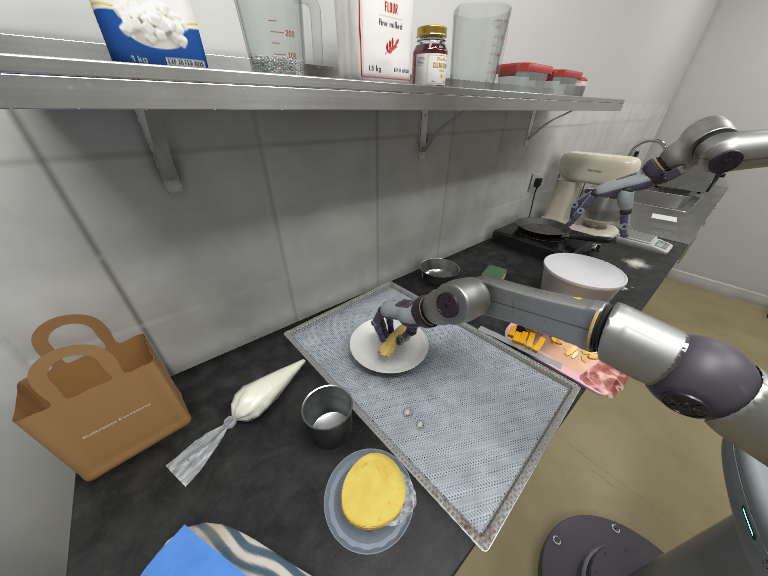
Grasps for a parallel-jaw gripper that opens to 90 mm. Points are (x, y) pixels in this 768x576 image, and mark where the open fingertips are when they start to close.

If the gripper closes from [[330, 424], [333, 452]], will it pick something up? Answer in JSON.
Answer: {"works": true}

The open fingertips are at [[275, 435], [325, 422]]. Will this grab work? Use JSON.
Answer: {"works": false, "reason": "slips"}

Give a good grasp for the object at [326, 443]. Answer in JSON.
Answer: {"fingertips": [[304, 439], [356, 426]]}

